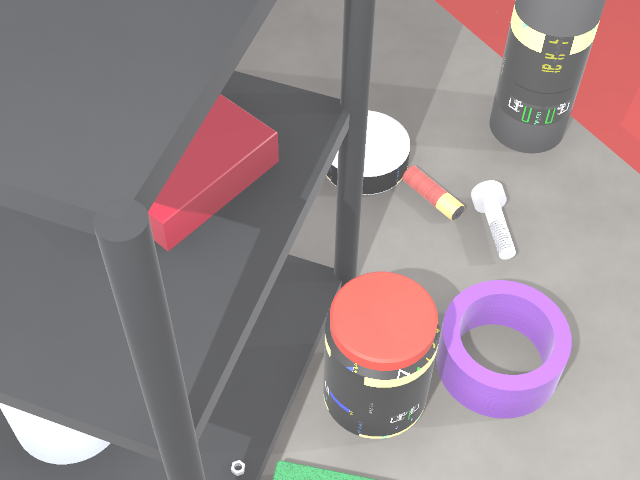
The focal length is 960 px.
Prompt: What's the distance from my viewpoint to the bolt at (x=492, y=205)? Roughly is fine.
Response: It's 88 centimeters away.

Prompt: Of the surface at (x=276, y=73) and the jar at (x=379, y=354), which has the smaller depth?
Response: The jar at (x=379, y=354), it seems.

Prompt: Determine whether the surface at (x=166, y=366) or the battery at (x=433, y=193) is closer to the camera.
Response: That's the surface at (x=166, y=366).

